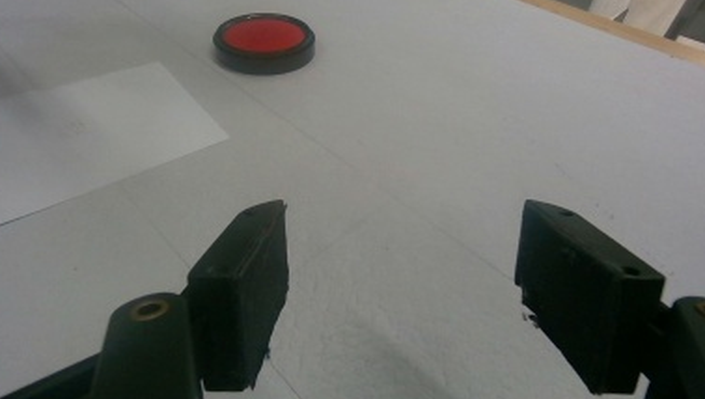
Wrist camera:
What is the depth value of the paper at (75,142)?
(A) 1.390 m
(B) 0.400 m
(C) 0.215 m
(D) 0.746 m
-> (C)
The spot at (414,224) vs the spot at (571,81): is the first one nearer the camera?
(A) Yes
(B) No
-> (A)
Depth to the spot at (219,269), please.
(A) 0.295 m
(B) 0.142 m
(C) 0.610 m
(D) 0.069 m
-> (D)
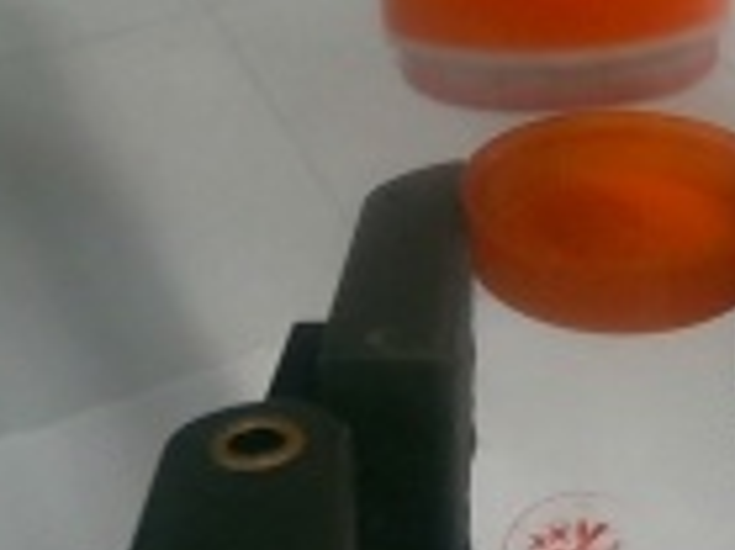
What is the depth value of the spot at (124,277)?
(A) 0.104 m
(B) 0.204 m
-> (B)
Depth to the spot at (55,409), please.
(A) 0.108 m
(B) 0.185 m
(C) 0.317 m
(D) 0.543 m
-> (B)
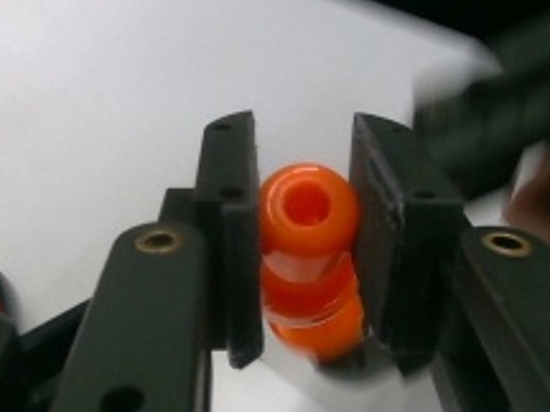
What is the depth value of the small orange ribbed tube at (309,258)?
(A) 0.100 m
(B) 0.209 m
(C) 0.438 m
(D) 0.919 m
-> (A)
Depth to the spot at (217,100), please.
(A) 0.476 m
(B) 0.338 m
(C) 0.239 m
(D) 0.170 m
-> (B)
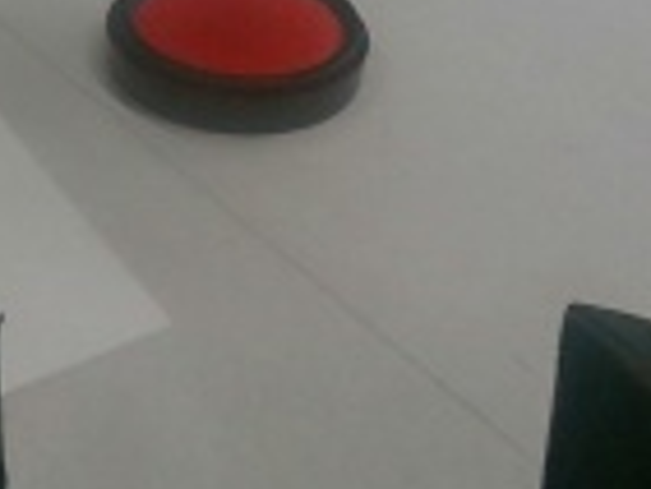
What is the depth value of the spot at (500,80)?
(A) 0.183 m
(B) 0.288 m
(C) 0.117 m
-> (B)
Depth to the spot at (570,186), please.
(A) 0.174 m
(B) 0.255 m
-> (B)
